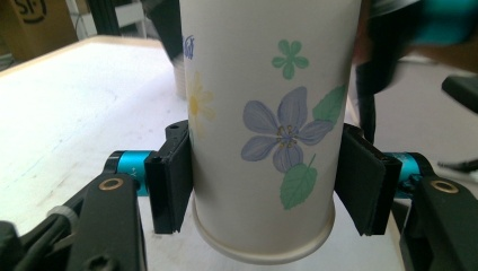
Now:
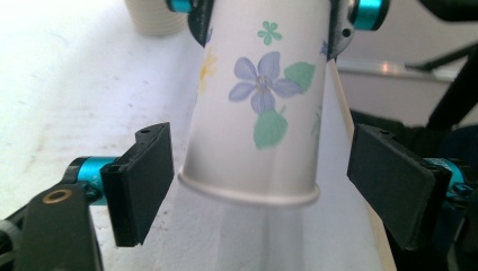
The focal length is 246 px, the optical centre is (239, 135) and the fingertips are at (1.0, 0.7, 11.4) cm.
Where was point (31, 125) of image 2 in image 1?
[61, 162]
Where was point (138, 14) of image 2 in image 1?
[183, 80]
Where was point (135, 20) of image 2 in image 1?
[179, 85]
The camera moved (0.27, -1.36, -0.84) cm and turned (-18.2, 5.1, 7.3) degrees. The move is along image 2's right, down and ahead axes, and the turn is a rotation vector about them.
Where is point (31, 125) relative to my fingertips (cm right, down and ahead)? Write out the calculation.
Match in image 1: (61, 162)
Lens distortion: small
Without the rotation = (61, 162) rotated by (18.2, -5.1, -7.3) degrees = (25, 108)
Shift in y = 108 - 125 = -17 px
Pixels from centre = 108 - 135 = -27 px
Depth = (focal length * move down - pixels from centre * move ahead) / shift = (246 * (-1.36) - (-27) * (-0.84)) / (-17) = (-334.56 - 22.68) / (-17) = -357.24 / (-17) = 21.0 cm
Right of the camera ~ -18.0 cm
Down from the camera ~ -0.8 cm
Offset = (right, down, depth) - fingertips = (-18.0, -0.8, 21.0) - (1.0, 0.7, 11.4) = (-19.0, -1.5, 9.6) cm
Between the fingers? no
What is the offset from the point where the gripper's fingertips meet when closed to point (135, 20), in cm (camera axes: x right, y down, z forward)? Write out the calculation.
Match in image 1: (179, 85)
Lens distortion: small, but the shift is too small to rely on once the turn is undone
Depth ~ 28.7 cm
Right of the camera = (x - centre x) * depth / focal length = (135 - 239) * 28.7 / 246 = -12.1 cm
Down from the camera = (y - centre y) * depth / focal length = (20 - 135) * 28.7 / 246 = -13.4 cm
Offset = (right, down, depth) - fingertips = (-12.1, -13.4, 28.7) - (1.0, 0.7, 11.4) = (-13.1, -14.1, 17.3) cm
Between the fingers? no
